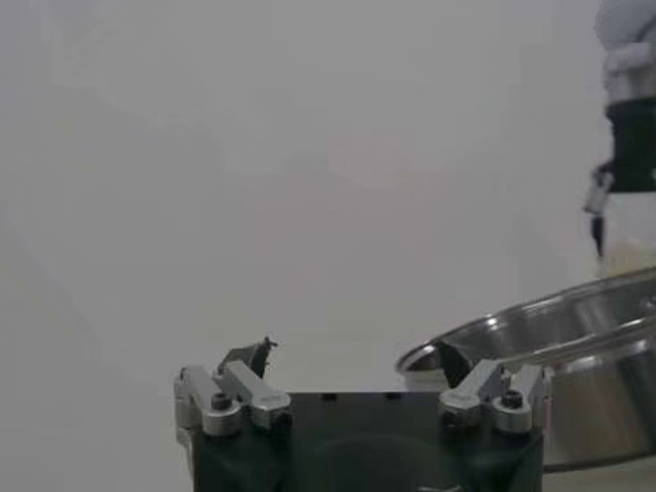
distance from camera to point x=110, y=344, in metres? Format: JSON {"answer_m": 0.618}
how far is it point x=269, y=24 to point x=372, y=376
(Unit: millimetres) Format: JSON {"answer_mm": 585}
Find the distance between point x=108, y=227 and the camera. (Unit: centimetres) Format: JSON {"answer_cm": 63.6}
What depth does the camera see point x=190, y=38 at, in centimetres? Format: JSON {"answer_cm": 69.2}
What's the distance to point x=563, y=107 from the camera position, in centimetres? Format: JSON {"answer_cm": 78.3}
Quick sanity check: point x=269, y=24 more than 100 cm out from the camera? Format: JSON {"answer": false}
